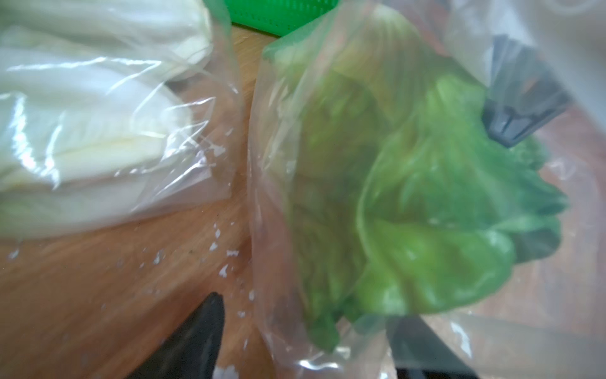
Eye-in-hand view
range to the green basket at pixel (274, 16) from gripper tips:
10.8 in
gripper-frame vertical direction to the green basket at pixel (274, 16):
up
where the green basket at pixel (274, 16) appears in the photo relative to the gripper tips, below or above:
above
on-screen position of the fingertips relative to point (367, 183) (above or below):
below
